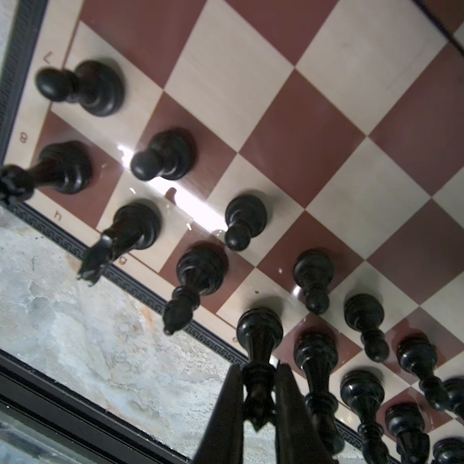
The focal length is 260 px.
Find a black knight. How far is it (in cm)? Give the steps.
Position in the image: (130, 229)
Edges: (81, 263), (157, 212)
Size in pixels = sqrt((157 - 81)^2 + (263 - 212)^2) = 92 px
True size: about 3.1 cm
Depth = focal length * true size / size in pixels = 260 * 3.1 / 92 = 8.8 cm
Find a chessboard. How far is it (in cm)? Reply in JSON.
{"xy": [399, 120], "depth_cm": 8.4}
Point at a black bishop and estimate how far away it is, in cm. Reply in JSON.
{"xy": [198, 273], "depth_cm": 10.0}
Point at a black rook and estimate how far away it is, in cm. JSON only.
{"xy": [57, 168], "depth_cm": 9.0}
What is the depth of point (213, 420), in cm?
6.5
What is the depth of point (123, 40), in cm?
8.3
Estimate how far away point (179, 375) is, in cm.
16.3
